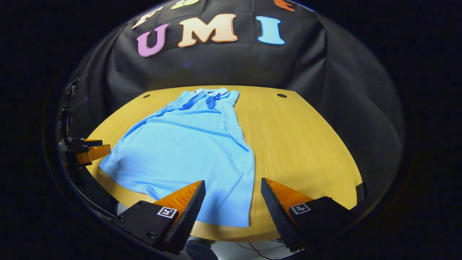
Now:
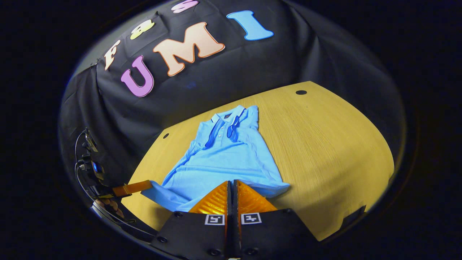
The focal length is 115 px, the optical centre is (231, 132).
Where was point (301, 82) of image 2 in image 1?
[286, 90]
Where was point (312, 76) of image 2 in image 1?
[299, 88]
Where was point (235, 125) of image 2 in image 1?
[215, 98]
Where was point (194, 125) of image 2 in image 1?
[177, 93]
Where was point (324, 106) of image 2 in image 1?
[297, 108]
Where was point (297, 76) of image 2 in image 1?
[286, 84]
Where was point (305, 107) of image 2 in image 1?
[279, 105]
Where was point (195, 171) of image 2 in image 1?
[164, 124]
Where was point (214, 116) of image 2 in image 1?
[198, 89]
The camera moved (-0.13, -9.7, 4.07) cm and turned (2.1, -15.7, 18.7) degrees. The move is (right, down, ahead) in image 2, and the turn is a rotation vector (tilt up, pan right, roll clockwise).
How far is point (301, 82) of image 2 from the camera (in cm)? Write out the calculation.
Match in image 1: (286, 90)
Lens distortion: too large to triangulate
Depth ~ 52.5 cm
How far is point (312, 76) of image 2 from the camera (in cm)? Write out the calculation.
Match in image 1: (299, 88)
Lens distortion: too large to triangulate
Depth ~ 50.4 cm
